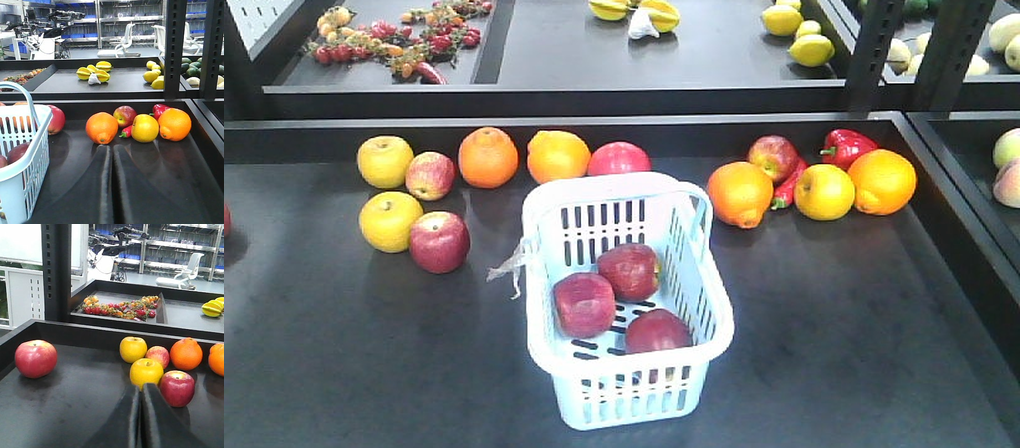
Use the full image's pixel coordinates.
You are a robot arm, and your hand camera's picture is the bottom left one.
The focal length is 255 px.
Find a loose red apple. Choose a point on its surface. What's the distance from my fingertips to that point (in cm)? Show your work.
Where the fingertips would meet: pixel (141, 401), depth ≈ 12.0 cm
Loose red apple: pixel (178, 388), depth ≈ 55.9 cm
Forward = object depth − fingertip depth = 55.9 − 12.0 = 43.9 cm
Right of the fingertips ≈ 8.1 cm
Down from the fingertips ≈ 8.0 cm
Distance = √(forward² + right² + down²) = √(43.9² + 8.1² + 8.0²) = 45.4 cm
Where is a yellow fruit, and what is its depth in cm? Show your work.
Location: (147, 373)
Edge pixels: (130, 377), (163, 367)
Span in the image = √((163 − 130)² + (377 − 367)²) = 34 px
Real span ≈ 8.6 cm
Depth = focal length × real span ÷ span in the image = 255 × 8.6 ÷ 34 = 64.5 cm
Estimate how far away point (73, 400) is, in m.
0.566
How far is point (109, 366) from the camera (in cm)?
73.1
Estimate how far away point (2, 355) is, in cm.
63.4
